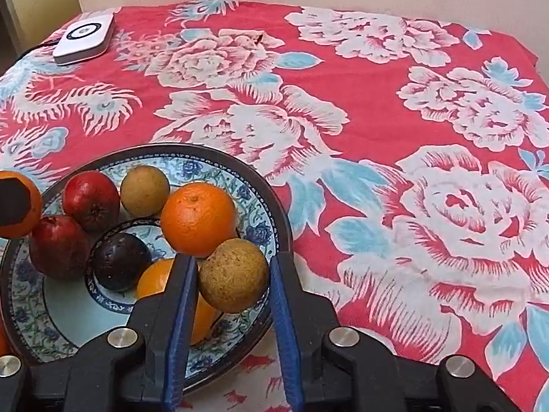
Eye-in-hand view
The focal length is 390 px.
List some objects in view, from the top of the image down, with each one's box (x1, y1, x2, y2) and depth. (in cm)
white electronic device: [53, 11, 114, 64], 37.7 cm
red apple: [62, 170, 120, 234], 18.0 cm
red apple: [29, 215, 91, 279], 16.4 cm
dark purple fruit: [93, 232, 151, 293], 16.0 cm

